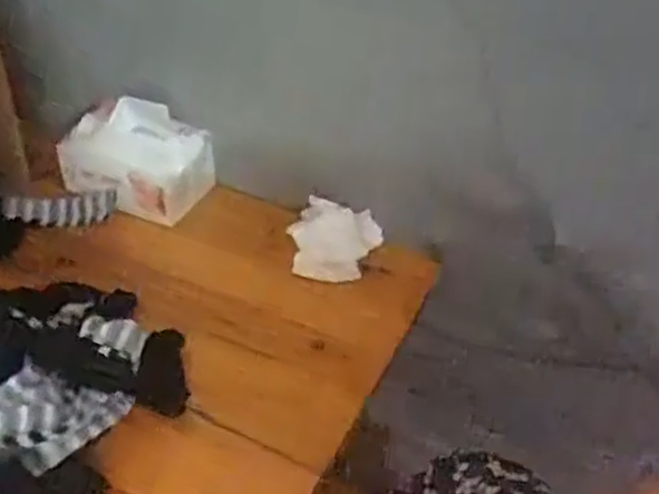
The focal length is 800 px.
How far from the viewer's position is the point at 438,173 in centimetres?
74.3

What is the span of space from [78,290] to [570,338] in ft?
1.533

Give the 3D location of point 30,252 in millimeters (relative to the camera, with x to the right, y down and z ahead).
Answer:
(-285, 5, 760)

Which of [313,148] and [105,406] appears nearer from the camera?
[105,406]

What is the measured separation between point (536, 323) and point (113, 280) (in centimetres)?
40.8

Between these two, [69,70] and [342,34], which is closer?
[342,34]

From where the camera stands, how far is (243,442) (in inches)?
24.30

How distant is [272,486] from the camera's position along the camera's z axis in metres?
0.590

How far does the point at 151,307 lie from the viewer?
0.725 m

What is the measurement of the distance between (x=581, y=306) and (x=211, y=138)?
395mm

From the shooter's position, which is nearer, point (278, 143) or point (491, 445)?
point (278, 143)

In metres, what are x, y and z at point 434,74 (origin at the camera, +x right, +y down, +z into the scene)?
(0.083, -0.137, 0.627)

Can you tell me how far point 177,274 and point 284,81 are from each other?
0.206m

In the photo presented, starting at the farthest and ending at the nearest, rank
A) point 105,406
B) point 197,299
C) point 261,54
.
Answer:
point 197,299
point 261,54
point 105,406

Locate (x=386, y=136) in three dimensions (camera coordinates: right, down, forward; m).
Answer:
(0.051, -0.100, 0.718)

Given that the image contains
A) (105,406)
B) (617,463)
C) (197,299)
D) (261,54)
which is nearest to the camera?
(105,406)

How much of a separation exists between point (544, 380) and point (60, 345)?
48.1 cm

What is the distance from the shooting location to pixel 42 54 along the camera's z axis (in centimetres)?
77.5

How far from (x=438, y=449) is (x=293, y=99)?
18.08 inches

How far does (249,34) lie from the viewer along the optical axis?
63.5 cm

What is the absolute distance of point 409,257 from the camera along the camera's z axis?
2.560 ft

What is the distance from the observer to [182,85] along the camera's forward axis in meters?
0.740

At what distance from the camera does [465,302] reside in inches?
31.73
